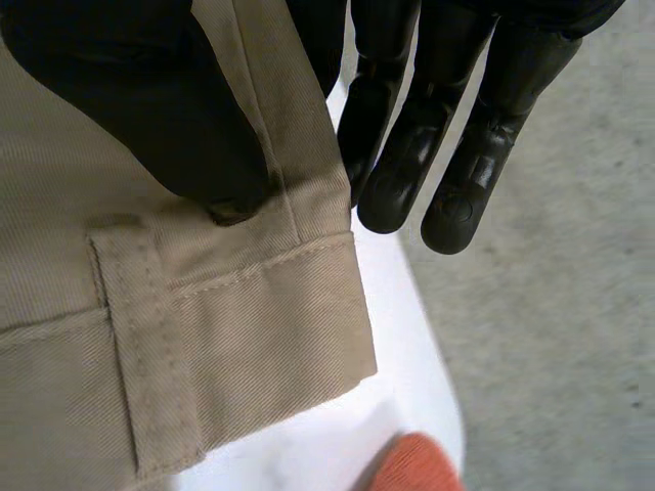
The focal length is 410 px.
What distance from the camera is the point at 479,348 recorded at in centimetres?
54.2

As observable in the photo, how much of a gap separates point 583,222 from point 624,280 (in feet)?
0.266

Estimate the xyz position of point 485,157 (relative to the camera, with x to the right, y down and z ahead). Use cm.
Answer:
(4.5, -2.4, 11.3)

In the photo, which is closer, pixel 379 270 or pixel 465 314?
pixel 379 270

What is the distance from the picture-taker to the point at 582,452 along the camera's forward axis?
20.34 inches

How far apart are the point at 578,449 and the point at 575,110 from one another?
42.5 centimetres

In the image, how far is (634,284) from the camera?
0.457m

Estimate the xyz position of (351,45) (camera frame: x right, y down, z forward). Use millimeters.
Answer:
(36, -256, 523)

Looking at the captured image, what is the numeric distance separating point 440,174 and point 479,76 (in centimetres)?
12.3

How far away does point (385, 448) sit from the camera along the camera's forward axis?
0.317 metres

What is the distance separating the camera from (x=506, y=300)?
1.690 feet

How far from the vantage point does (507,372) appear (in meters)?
0.534

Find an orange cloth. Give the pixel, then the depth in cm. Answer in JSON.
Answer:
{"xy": [410, 465], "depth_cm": 28.6}

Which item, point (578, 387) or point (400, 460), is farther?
point (578, 387)

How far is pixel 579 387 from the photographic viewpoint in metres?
0.502

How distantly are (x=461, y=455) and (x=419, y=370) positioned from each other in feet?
0.496

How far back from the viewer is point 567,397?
51.0 cm
